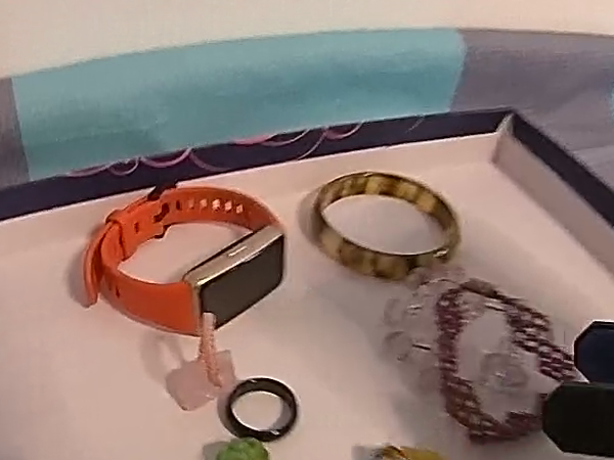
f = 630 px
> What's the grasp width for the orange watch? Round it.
7 centimetres, roughly.
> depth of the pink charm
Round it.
Close to 20 centimetres.
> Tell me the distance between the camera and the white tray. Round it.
About 19 centimetres.
